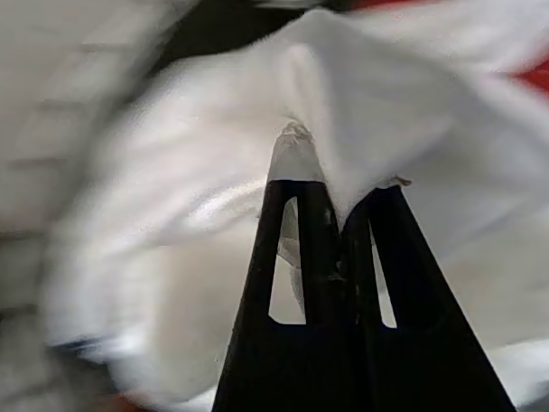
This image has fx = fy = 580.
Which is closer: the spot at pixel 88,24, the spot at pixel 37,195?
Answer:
the spot at pixel 37,195
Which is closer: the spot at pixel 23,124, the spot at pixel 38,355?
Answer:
the spot at pixel 38,355
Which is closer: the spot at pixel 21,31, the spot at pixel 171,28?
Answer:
the spot at pixel 171,28
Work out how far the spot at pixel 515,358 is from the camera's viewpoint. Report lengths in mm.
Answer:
197 mm
